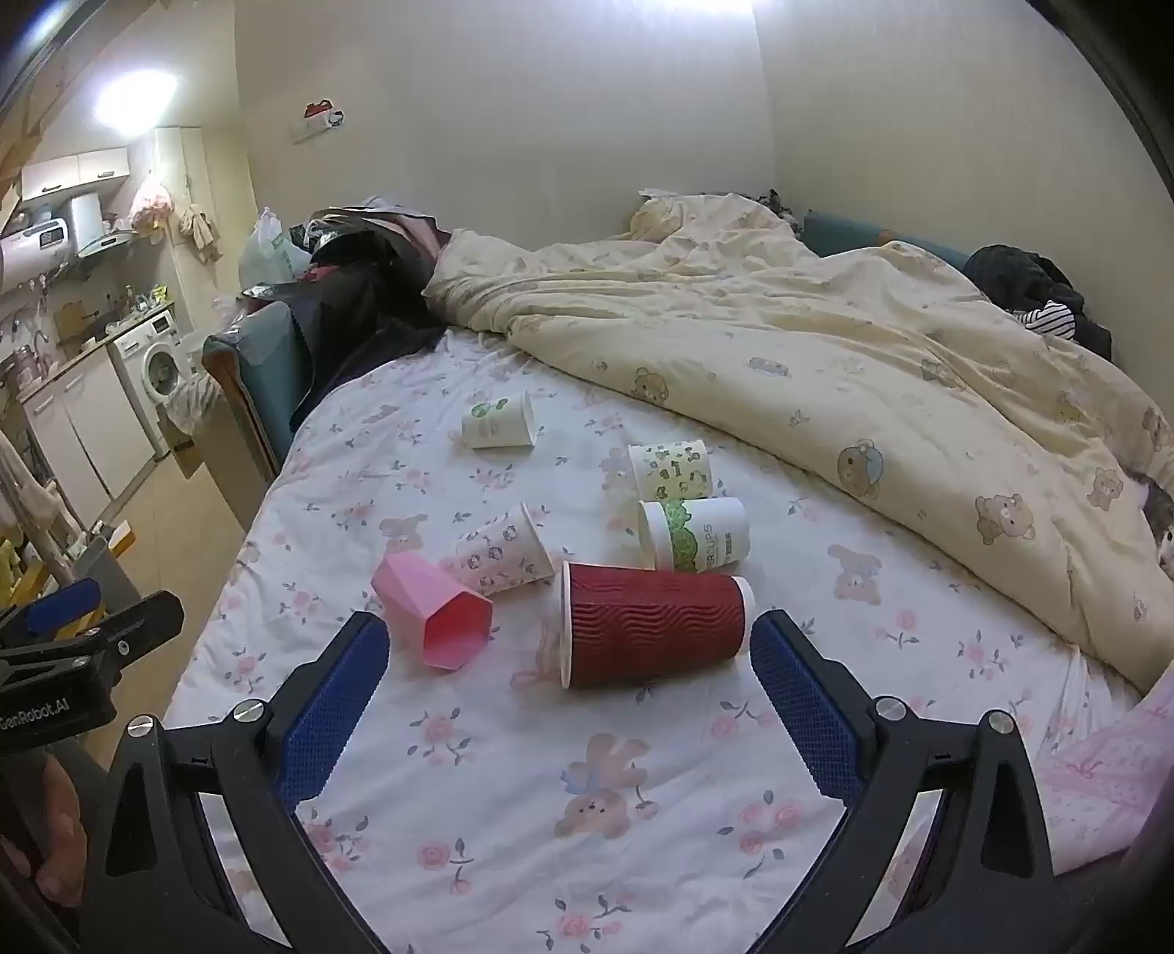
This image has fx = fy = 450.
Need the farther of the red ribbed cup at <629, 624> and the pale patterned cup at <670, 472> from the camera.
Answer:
The pale patterned cup.
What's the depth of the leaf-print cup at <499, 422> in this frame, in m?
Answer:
0.522 m.
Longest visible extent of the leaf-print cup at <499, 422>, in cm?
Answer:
8.8 cm.
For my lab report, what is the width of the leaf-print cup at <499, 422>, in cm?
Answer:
5.8 cm.
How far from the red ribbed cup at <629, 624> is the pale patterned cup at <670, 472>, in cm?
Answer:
17.2 cm.
